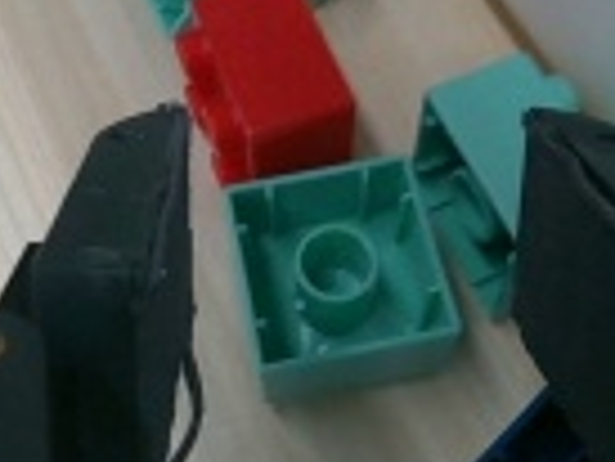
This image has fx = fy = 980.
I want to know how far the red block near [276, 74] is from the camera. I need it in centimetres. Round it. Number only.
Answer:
16
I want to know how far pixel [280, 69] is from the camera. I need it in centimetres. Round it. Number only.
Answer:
16
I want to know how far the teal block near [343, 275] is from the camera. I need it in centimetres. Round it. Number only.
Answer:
16
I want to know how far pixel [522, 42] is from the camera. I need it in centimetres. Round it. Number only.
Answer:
20
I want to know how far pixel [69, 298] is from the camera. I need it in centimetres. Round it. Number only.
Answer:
7
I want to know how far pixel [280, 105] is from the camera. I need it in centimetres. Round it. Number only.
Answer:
16
